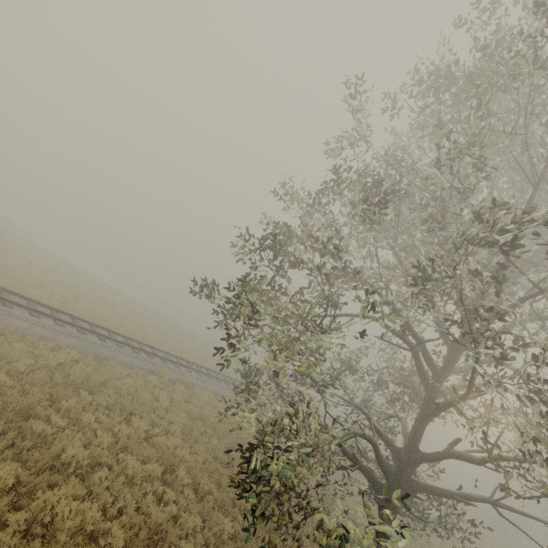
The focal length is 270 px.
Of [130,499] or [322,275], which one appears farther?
[322,275]

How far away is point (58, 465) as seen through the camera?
250 inches

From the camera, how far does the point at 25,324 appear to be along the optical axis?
11641 millimetres

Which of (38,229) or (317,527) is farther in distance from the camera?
(38,229)

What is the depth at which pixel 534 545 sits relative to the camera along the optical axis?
27.8 meters

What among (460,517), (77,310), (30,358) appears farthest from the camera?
(77,310)

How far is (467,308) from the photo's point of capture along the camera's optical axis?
5410mm

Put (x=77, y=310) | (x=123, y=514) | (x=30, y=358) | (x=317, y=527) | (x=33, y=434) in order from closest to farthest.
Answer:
(x=317, y=527) < (x=123, y=514) < (x=33, y=434) < (x=30, y=358) < (x=77, y=310)

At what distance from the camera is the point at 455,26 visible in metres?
6.63

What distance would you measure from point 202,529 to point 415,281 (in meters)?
8.41

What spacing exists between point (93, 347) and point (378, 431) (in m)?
13.4

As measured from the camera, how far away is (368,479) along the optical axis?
8188 millimetres

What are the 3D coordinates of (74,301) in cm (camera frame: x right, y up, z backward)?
(-1508, -211, -2075)

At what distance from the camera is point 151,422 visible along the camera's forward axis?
36.0 ft

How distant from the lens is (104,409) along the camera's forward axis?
971 centimetres

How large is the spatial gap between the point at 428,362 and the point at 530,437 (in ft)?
11.8

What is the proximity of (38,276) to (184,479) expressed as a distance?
796 inches

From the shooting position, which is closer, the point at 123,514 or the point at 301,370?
the point at 301,370

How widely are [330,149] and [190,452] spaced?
13.0m

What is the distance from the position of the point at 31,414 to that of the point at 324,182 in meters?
10.3

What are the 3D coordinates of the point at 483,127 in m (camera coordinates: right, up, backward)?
(4.33, 3.04, -5.67)

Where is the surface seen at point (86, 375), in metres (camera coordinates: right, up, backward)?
(-7.68, -4.15, -11.20)
